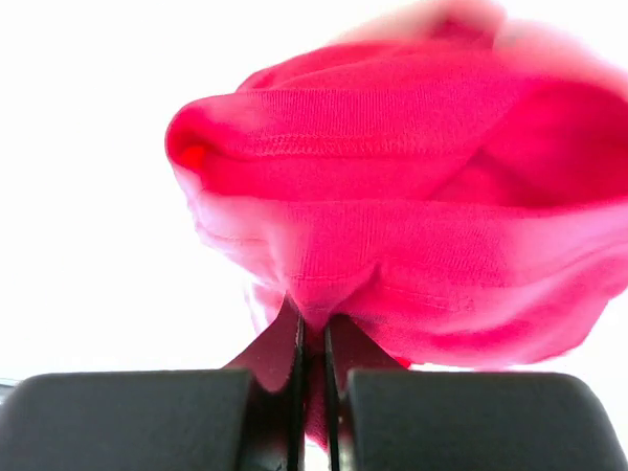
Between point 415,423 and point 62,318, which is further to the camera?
point 62,318

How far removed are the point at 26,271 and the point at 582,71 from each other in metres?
0.479

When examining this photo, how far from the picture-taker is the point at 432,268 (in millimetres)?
125

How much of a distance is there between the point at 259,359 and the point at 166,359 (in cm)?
35.2

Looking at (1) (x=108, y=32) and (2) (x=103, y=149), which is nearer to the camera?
(1) (x=108, y=32)

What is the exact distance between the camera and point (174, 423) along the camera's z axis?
0.031 metres

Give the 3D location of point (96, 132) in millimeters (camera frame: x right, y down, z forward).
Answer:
(-172, -82, 326)

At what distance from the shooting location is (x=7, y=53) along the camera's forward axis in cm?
31.9

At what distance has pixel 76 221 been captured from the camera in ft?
1.180

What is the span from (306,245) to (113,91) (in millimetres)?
268

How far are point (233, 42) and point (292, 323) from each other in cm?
23.1

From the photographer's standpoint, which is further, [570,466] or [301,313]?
[301,313]

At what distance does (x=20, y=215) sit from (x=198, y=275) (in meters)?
0.177

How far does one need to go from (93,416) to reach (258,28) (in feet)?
0.913

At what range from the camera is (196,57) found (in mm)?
284

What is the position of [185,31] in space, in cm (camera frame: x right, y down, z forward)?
(-8.7, -13.8, 28.0)

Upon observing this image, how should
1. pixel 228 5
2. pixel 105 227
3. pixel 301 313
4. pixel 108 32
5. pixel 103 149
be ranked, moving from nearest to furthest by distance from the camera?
pixel 301 313
pixel 228 5
pixel 108 32
pixel 103 149
pixel 105 227

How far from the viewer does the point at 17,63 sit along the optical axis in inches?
12.60

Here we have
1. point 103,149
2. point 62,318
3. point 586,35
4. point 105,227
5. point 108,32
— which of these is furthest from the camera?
point 62,318

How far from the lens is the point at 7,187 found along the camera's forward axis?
1.191ft

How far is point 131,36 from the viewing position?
0.291 meters

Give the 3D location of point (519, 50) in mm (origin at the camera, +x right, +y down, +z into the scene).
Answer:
(116, -105, 230)

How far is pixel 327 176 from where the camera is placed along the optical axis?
0.139 meters
